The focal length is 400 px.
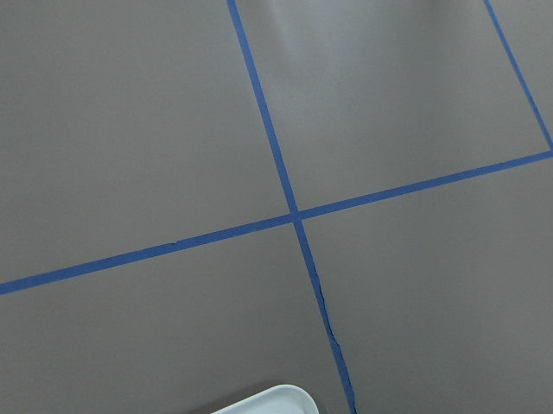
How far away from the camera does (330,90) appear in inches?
19.55

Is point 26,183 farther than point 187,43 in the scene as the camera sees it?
No

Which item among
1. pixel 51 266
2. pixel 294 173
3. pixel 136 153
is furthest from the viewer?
pixel 294 173

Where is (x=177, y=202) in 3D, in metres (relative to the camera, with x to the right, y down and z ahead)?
(-0.103, -0.007, 0.418)

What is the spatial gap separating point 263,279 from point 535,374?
0.344 m

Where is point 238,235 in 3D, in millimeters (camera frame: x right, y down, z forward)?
(-41, 27, 425)

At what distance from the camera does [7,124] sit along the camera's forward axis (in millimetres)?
395

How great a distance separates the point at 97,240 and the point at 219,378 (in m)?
0.178

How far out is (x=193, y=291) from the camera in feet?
1.312

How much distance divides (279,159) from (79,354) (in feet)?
0.910

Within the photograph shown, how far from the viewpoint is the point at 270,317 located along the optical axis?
41.2cm

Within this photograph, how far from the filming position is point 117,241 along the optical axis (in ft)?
1.293

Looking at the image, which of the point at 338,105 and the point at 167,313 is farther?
the point at 338,105

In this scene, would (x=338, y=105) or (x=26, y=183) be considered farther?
(x=338, y=105)

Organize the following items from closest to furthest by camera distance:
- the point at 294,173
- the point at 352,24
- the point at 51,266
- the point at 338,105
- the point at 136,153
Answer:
the point at 51,266
the point at 136,153
the point at 294,173
the point at 338,105
the point at 352,24

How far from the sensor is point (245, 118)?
18.10 inches

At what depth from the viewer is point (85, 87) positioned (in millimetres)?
423

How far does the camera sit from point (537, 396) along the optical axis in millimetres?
463

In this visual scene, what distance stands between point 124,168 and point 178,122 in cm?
7.6

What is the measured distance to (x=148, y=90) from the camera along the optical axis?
0.439 metres

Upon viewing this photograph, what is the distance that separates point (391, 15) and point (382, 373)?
0.461 meters

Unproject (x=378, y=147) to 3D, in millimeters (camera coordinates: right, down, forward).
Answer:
(125, -76, 494)

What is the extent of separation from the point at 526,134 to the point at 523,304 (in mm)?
236
